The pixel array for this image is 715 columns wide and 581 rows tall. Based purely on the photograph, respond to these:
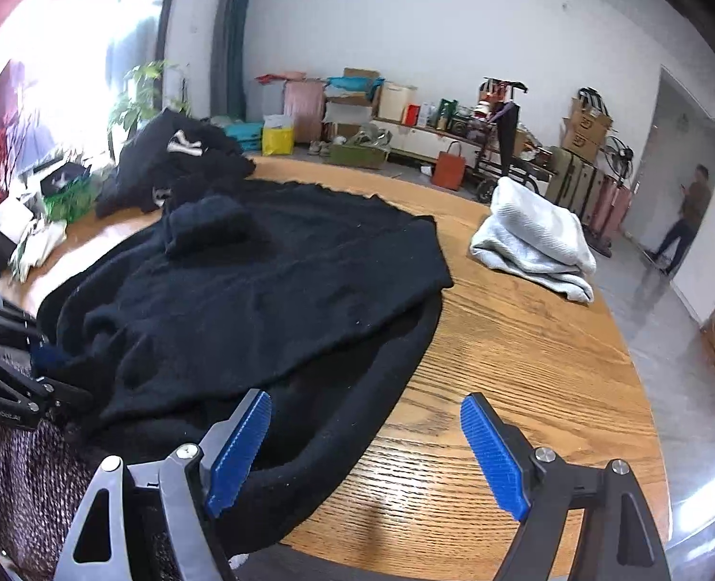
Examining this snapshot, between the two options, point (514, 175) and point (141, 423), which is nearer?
point (141, 423)

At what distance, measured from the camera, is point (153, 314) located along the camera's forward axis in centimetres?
23.6

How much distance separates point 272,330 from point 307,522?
15.3 cm

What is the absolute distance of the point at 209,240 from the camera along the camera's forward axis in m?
0.32

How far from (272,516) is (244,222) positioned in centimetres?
32.0

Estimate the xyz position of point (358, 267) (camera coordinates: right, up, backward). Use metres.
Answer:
(0.001, 0.025, -0.328)

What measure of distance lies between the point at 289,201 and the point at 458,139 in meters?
2.14

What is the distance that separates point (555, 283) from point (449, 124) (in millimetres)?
2342

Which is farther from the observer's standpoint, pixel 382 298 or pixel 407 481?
pixel 382 298

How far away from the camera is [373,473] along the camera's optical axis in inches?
6.50

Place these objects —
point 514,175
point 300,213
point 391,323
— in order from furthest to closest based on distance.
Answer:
point 514,175, point 300,213, point 391,323

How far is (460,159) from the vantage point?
6.534ft

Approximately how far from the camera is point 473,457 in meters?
0.18

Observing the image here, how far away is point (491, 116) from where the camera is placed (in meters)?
1.68

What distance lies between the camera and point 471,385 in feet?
0.77

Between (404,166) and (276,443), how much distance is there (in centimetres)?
258.5

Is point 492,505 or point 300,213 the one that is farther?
point 300,213

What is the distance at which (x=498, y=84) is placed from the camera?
159.9cm

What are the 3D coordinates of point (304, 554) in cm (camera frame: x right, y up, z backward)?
(-3.1, -15.2, -11.7)

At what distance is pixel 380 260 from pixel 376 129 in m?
2.20

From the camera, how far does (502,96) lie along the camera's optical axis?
161.9 cm

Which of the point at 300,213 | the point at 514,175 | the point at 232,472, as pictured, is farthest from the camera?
the point at 514,175

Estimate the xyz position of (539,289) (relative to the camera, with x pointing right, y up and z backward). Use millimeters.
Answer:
(273, 5, -379)
